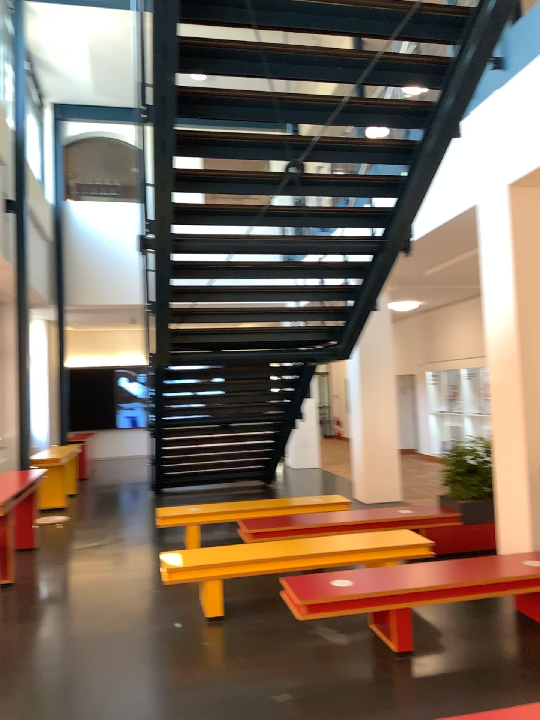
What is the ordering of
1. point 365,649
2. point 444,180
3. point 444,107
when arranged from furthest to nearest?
point 444,180 → point 444,107 → point 365,649

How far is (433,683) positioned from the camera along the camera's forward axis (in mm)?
3568

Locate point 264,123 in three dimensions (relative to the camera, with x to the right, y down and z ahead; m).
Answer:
(-0.03, -1.67, 4.38)

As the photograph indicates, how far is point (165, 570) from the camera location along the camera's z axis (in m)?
4.73

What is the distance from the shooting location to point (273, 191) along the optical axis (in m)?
4.91

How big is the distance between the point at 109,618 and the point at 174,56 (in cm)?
410

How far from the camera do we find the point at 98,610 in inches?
189

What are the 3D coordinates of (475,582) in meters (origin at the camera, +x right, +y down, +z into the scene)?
(1.39, 1.55, 4.03)

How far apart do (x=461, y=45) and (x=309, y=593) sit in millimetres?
3821

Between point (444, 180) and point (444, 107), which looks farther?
point (444, 180)

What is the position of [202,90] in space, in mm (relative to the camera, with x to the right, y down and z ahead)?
(-453, -1791, 4094)

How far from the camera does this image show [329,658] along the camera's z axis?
3.90 m

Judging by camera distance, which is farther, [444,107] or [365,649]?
[444,107]

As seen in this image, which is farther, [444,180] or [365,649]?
[444,180]

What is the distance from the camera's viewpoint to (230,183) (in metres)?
4.79

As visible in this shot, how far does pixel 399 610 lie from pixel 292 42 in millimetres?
3796

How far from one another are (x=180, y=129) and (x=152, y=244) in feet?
3.29

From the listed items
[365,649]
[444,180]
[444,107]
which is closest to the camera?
[365,649]

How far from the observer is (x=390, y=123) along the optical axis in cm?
451

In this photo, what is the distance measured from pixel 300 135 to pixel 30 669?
415 cm

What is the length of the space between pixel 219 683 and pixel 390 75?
4159mm

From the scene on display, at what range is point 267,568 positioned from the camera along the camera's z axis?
4770mm

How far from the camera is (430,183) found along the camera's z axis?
4801 mm
